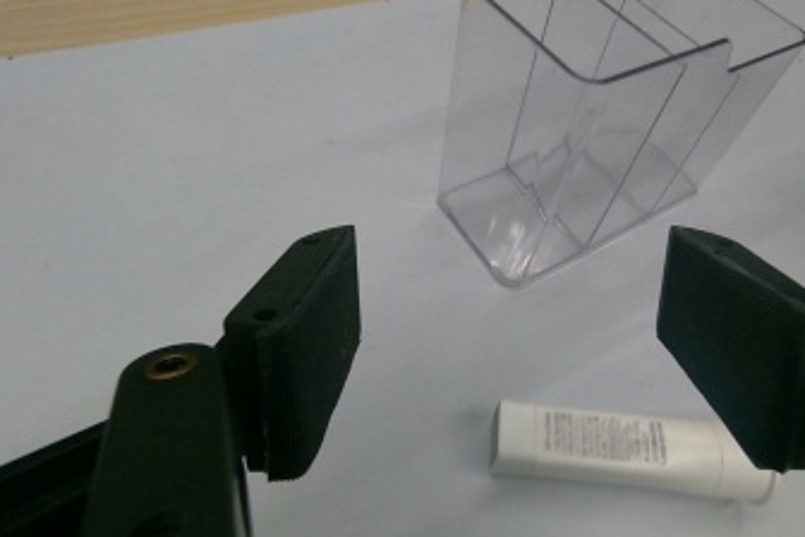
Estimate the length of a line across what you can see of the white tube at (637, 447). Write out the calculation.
Physical size ≈ 2.2 cm
Edge pixels: (633, 484), (641, 415)
Apparent size = √((641 − 633)² + (484 − 415)²) = 69 px
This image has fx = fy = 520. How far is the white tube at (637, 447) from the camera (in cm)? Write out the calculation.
Depth = focal length × physical size ÷ apparent size = 520 × 2.2 ÷ 69 = 16.6 cm
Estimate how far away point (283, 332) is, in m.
0.070
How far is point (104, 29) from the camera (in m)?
0.294
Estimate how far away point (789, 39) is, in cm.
20.5
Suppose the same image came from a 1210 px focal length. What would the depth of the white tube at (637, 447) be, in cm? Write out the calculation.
Depth = focal length × physical size ÷ apparent size = 1210 × 2.2 ÷ 69 = 38.6 cm
